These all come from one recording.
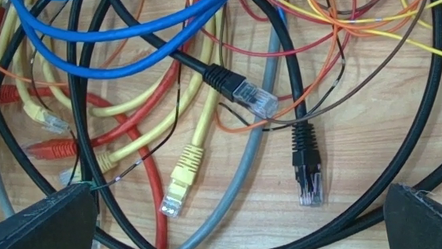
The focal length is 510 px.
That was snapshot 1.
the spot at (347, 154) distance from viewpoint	10.6 inches
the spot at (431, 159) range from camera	9.9 inches
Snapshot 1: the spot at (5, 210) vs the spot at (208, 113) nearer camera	the spot at (208, 113)
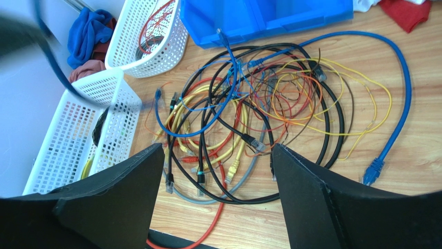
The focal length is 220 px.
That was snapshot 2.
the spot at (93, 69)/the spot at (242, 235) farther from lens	the spot at (93, 69)
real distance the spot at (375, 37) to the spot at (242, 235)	14.8 inches
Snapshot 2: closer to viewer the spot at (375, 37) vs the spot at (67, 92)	the spot at (375, 37)
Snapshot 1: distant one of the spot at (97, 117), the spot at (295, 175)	the spot at (97, 117)
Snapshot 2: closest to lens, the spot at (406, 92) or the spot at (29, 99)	the spot at (406, 92)
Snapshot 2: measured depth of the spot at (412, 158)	10.9 inches
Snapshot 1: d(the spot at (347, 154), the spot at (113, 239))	5.7 inches
